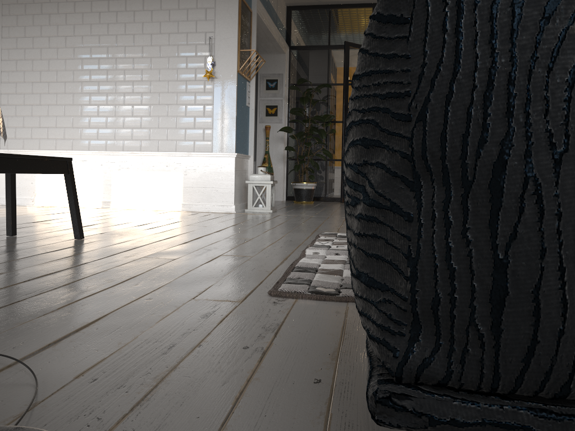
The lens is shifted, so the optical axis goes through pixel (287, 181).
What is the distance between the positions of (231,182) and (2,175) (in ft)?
8.38

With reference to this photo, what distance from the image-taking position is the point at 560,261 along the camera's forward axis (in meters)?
0.36

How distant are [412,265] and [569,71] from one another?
0.62ft

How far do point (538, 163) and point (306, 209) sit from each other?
5.32 meters

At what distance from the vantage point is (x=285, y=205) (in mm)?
6415

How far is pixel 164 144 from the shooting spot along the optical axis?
5037mm

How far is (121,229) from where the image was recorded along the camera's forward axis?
329 cm

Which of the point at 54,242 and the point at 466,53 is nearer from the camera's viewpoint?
the point at 466,53

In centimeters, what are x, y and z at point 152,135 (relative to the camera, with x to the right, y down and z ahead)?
(-137, -47, 506)

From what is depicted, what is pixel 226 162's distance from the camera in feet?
16.3

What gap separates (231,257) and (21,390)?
1.44 meters

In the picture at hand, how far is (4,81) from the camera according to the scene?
17.5 ft

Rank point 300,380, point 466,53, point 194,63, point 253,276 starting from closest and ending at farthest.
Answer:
point 466,53, point 300,380, point 253,276, point 194,63

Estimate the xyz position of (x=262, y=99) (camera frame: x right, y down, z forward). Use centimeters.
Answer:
(-38, -125, 757)

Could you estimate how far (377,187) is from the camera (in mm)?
462

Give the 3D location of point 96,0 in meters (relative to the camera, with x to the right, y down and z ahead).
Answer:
(-1.98, -1.88, 5.15)

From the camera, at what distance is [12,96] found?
17.4 ft

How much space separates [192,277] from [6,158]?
1115 mm

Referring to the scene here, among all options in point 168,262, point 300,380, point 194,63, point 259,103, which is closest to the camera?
point 300,380

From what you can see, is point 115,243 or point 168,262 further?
point 115,243

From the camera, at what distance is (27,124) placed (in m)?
5.29

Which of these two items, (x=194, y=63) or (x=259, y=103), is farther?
(x=259, y=103)

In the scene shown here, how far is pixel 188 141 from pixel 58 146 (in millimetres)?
1436
